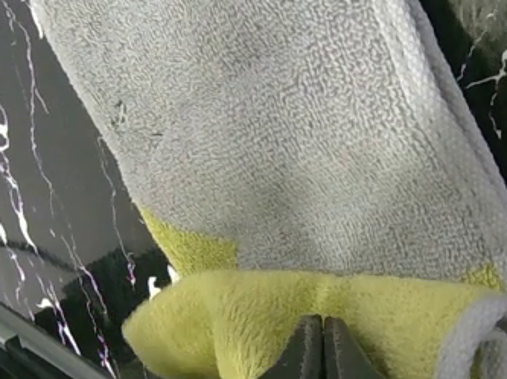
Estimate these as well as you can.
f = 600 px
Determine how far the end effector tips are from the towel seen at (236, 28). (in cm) About 8 cm.
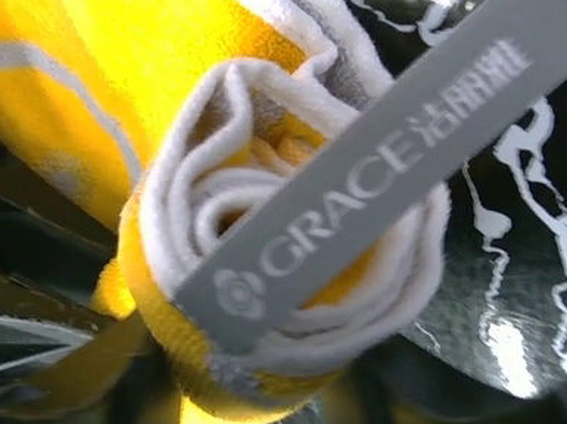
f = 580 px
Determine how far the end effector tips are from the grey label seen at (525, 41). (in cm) About 9 cm.
